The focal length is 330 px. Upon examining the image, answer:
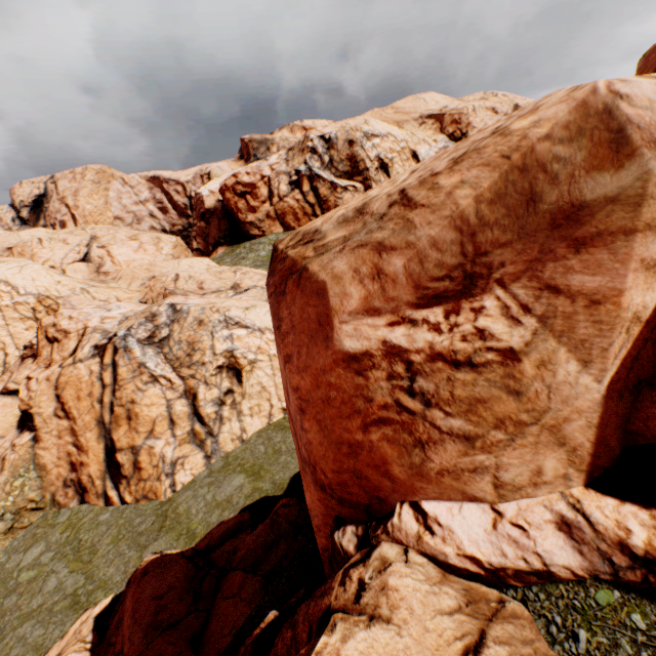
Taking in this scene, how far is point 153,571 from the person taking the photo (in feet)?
31.5

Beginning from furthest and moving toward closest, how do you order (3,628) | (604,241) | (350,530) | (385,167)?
(385,167) > (3,628) > (350,530) > (604,241)

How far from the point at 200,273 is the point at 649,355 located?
35209 millimetres

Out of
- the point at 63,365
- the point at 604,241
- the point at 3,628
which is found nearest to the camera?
the point at 604,241

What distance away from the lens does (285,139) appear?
68375mm

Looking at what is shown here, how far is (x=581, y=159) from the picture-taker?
192cm

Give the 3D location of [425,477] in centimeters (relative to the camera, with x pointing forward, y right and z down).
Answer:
(234, 70, 107)

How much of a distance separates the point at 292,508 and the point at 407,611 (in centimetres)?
985

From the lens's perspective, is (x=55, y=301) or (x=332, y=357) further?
(x=55, y=301)

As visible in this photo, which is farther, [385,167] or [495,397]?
[385,167]

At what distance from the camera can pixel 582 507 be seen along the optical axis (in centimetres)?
208

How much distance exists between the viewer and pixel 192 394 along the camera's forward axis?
15.7 metres

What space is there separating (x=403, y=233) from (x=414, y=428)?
1382 millimetres

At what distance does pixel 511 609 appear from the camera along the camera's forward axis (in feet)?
6.62

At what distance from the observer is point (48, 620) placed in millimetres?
10664

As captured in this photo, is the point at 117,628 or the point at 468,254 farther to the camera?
the point at 117,628

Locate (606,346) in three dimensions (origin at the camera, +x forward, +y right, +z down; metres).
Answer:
(2.10, 1.78, 0.12)

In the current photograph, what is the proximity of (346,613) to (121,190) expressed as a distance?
94.1 meters

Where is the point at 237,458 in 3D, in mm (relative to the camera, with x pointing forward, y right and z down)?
(15258, -4220, 6079)

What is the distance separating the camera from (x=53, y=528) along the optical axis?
14.8 metres

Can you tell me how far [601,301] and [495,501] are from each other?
150cm

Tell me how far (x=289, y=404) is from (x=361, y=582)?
6.59 ft

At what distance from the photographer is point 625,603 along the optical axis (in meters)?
1.82
